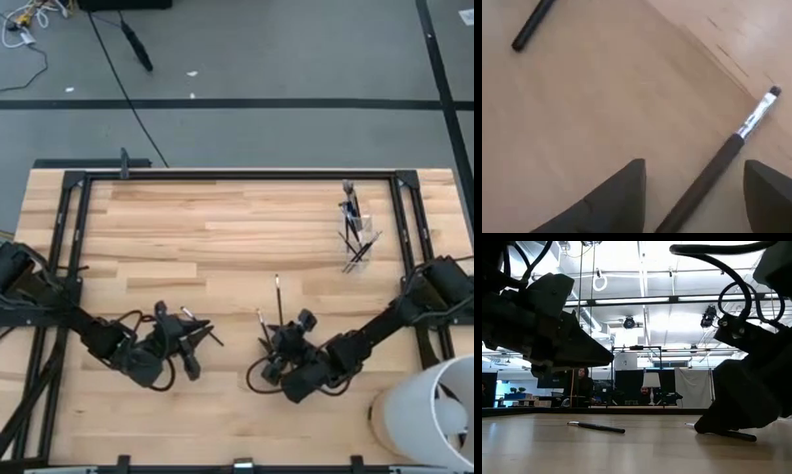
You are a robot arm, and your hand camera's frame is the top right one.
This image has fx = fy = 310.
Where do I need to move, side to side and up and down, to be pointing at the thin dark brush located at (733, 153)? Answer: right: 15 mm, up: 1 mm
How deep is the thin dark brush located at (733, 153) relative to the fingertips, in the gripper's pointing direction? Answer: 14 mm
